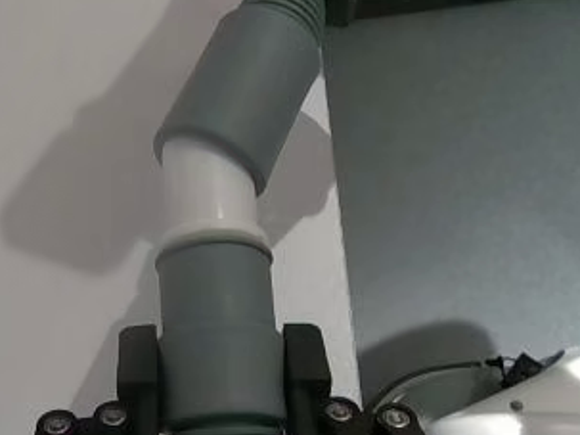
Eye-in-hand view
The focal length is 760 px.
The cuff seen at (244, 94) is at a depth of 17.9 cm.
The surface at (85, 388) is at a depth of 25.6 cm.
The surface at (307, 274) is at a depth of 26.6 cm.
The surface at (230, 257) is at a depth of 15.7 cm.
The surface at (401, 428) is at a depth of 14.1 cm.
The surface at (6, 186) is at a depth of 29.9 cm.
